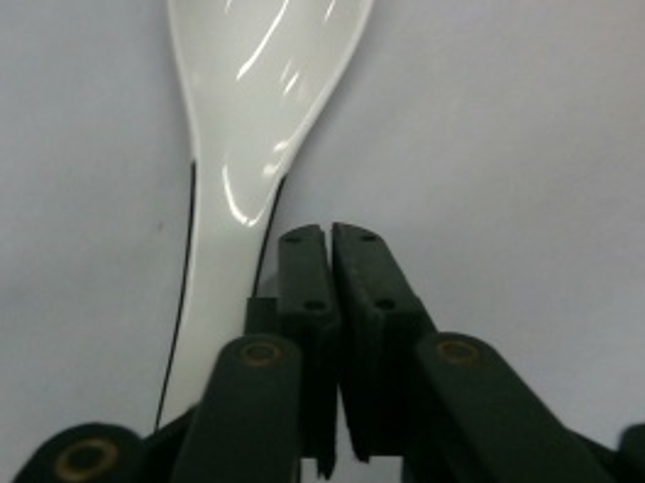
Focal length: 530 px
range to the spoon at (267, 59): 9.9 cm
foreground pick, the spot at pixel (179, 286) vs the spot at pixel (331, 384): the spot at pixel (331, 384)
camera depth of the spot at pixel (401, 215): 12.1 cm
